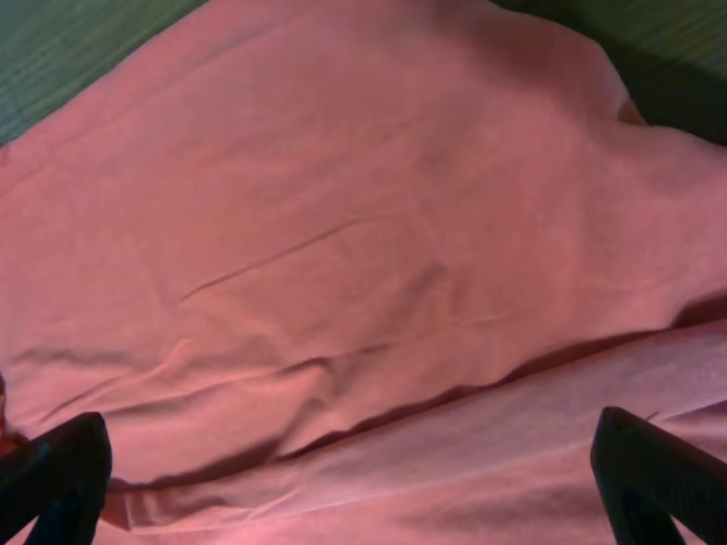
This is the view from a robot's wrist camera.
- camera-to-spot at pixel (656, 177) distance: 21 cm
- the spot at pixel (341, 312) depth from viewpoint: 26 cm
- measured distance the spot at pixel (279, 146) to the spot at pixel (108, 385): 19 cm
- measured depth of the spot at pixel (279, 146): 25 cm
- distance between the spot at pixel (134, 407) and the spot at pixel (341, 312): 15 cm
